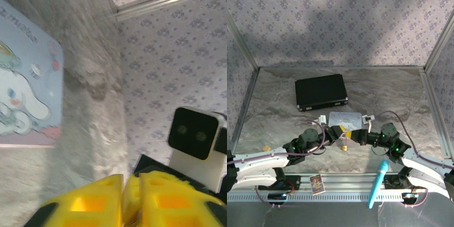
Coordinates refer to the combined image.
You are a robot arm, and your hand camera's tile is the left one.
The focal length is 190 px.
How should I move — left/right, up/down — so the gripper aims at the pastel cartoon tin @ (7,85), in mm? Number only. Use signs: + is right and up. [-104, +24]
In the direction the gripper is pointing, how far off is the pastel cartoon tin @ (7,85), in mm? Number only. 82
